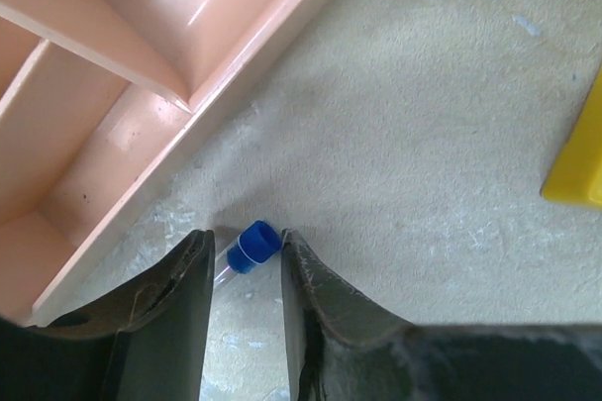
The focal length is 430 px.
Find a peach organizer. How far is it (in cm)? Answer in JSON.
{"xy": [59, 49], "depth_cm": 8.7}
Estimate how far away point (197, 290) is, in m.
0.104
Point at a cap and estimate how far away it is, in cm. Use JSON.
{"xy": [257, 245], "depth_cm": 14.1}
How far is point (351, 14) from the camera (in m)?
0.129
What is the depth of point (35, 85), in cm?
9.1
